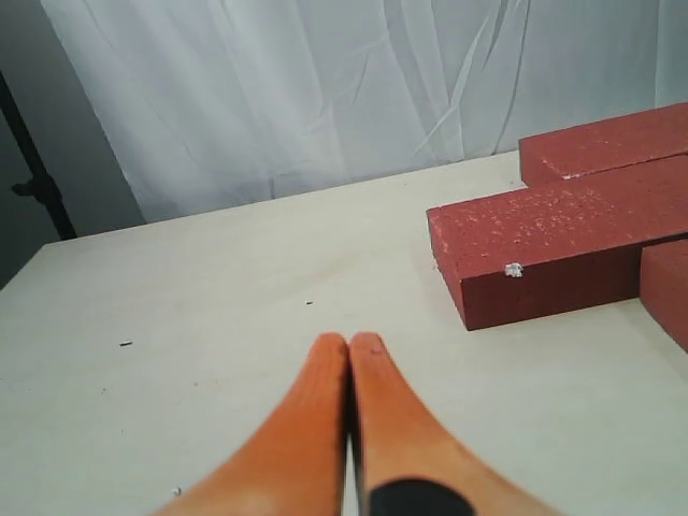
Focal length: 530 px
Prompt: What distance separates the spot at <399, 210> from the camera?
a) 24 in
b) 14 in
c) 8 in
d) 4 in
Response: a) 24 in

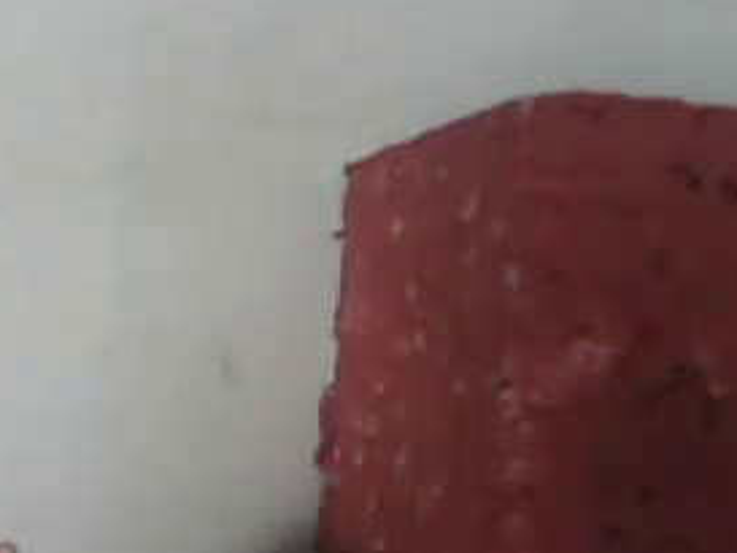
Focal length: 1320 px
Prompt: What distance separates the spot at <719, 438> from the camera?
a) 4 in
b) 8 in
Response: a) 4 in

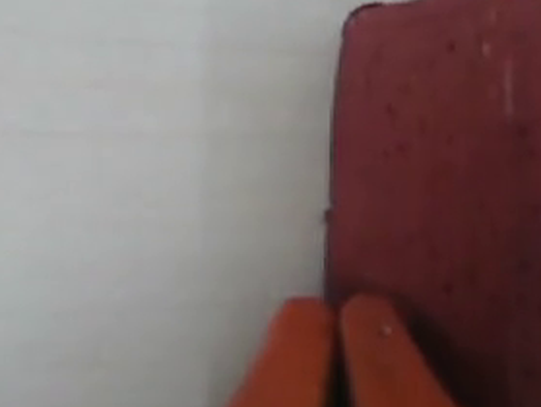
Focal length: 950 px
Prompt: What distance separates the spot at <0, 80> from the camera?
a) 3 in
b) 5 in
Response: b) 5 in

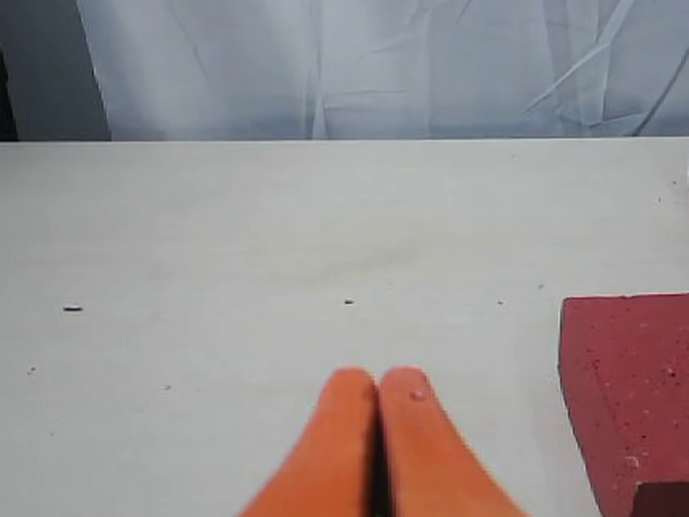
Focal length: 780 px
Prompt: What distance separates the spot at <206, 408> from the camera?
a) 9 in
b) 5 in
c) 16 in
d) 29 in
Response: c) 16 in

